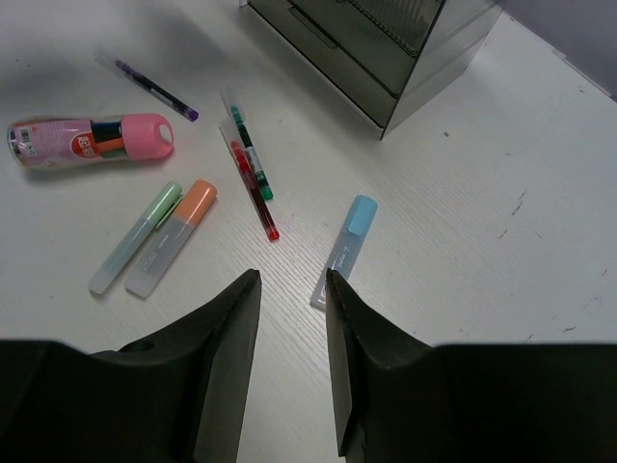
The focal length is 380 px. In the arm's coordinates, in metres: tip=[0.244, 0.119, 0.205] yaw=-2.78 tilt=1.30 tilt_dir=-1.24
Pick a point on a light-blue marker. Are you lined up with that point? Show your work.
Light-blue marker: pixel (357, 226)
Going straight down, the gripper lands at: (278, 344)
Gap right in the image ≈ 0.069 m
Gap up in the image ≈ 0.106 m
Image right, in the arm's axes = (cos(yaw), sin(yaw)) = (cos(-2.78), sin(-2.78)) = (-0.935, -0.354)
Image up, in the arm's axes = (-sin(yaw), cos(yaw)) = (0.354, -0.935)
Move = gap right * image right + gap up * image up = 0.069 * (-0.935, -0.354) + 0.106 * (0.354, -0.935) = (-0.027, -0.124) m
New position = tip + move = (0.244, 0.119) + (-0.027, -0.124) = (0.217, -0.005) m
Distance to move = sqrt((-0.027)^2 + (-0.124)^2) = 0.127 m
Lined up (within 0.02 m)? 0.127 >= 0.02, so no
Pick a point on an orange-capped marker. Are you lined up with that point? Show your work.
Orange-capped marker: pixel (147, 274)
Going straight down, the gripper lands at: (278, 344)
Gap right in the image ≈ -0.117 m
Gap up in the image ≈ 0.055 m
Image right, in the arm's axes = (cos(yaw), sin(yaw)) = (cos(-2.78), sin(-2.78)) = (-0.935, -0.354)
Image up, in the arm's axes = (-sin(yaw), cos(yaw)) = (0.354, -0.935)
Move = gap right * image right + gap up * image up = -0.117 * (-0.935, -0.354) + 0.055 * (0.354, -0.935) = (0.129, -0.010) m
New position = tip + move = (0.244, 0.119) + (0.129, -0.010) = (0.373, 0.109) m
Distance to move = sqrt(0.129^2 + (-0.010)^2) = 0.129 m
Lined up (within 0.02 m)? 0.129 >= 0.02, so no
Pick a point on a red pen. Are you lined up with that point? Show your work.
Red pen: pixel (228, 127)
Going straight down, the gripper lands at: (278, 344)
Gap right in the image ≈ -0.061 m
Gap up in the image ≈ 0.217 m
Image right, in the arm's axes = (cos(yaw), sin(yaw)) = (cos(-2.78), sin(-2.78)) = (-0.935, -0.354)
Image up, in the arm's axes = (-sin(yaw), cos(yaw)) = (0.354, -0.935)
Move = gap right * image right + gap up * image up = -0.061 * (-0.935, -0.354) + 0.217 * (0.354, -0.935) = (0.134, -0.181) m
New position = tip + move = (0.244, 0.119) + (0.134, -0.181) = (0.378, -0.062) m
Distance to move = sqrt(0.134^2 + (-0.181)^2) = 0.225 m
Lined up (within 0.02 m)? 0.225 >= 0.02, so no
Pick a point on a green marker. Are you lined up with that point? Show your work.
Green marker: pixel (229, 100)
Going straight down, the gripper lands at: (278, 344)
Gap right in the image ≈ -0.063 m
Gap up in the image ≈ 0.252 m
Image right, in the arm's axes = (cos(yaw), sin(yaw)) = (cos(-2.78), sin(-2.78)) = (-0.935, -0.354)
Image up, in the arm's axes = (-sin(yaw), cos(yaw)) = (0.354, -0.935)
Move = gap right * image right + gap up * image up = -0.063 * (-0.935, -0.354) + 0.252 * (0.354, -0.935) = (0.148, -0.213) m
New position = tip + move = (0.244, 0.119) + (0.148, -0.213) = (0.392, -0.094) m
Distance to move = sqrt(0.148^2 + (-0.213)^2) = 0.259 m
Lined up (within 0.02 m)? 0.259 >= 0.02, so no
